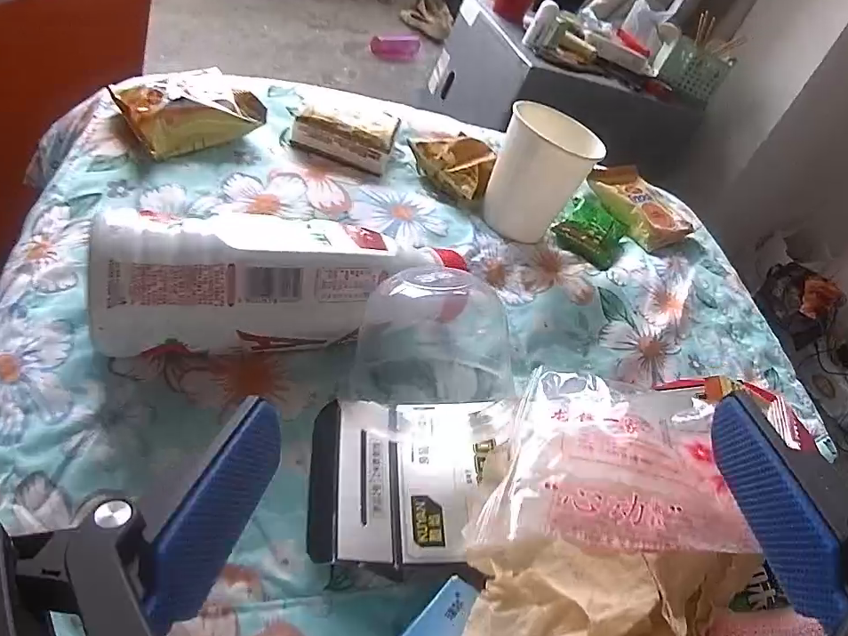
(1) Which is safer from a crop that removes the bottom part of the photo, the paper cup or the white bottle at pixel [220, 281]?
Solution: the paper cup
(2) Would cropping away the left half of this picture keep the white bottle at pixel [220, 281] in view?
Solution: no
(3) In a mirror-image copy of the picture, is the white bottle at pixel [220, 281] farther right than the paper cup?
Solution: yes
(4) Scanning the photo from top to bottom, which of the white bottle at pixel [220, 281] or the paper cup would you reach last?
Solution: the white bottle
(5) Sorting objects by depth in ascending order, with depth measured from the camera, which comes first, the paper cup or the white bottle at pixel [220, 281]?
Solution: the white bottle
